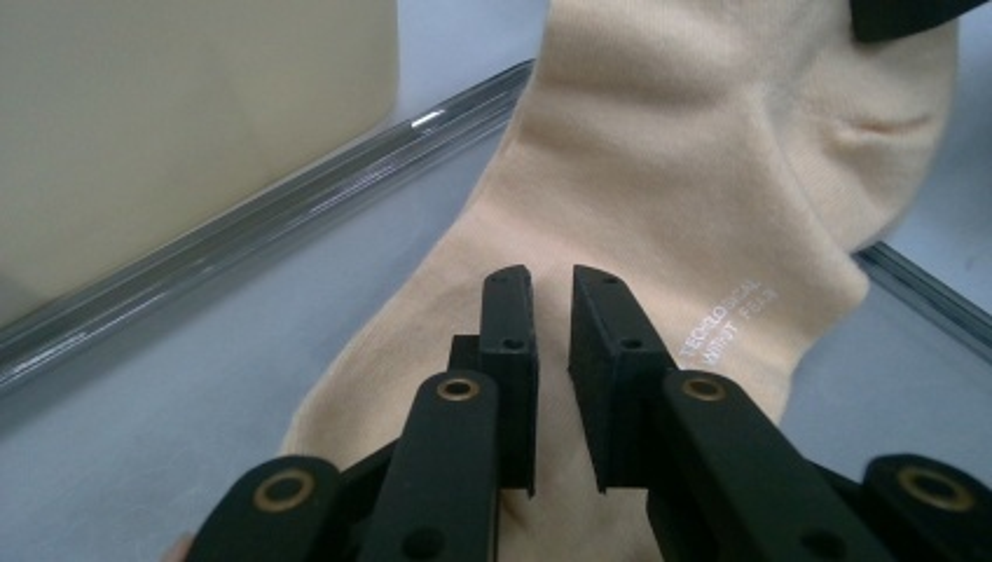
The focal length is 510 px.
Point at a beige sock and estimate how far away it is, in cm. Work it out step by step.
Location: (712, 158)
Endpoints: (494, 160), (804, 353)
Size in the image = sqrt((804 - 494)**2 + (353 - 160)**2) = 365 px
Real size ~ 8.5 cm
Depth = focal length * real size / size in the image = 510 * 8.5 / 365 = 11.9 cm
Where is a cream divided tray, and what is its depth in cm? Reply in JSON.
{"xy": [176, 99], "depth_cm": 10.4}
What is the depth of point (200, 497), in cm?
10.2
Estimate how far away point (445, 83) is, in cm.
16.9
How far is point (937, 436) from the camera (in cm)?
11.7
